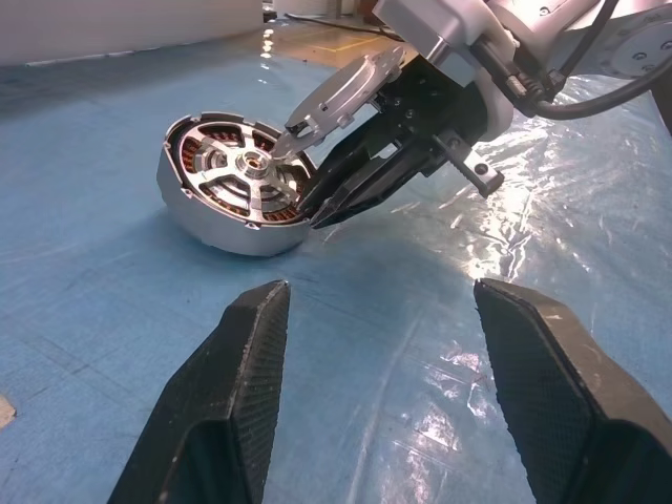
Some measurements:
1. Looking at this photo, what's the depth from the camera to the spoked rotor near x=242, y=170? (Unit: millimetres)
roughly 225 mm
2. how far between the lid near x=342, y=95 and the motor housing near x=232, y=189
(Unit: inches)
roughly 3.0 in
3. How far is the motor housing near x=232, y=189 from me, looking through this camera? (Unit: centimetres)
roughly 22.0 cm
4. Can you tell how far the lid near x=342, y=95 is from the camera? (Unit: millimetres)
roughly 186 mm
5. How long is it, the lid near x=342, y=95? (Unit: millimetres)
roughly 77 mm
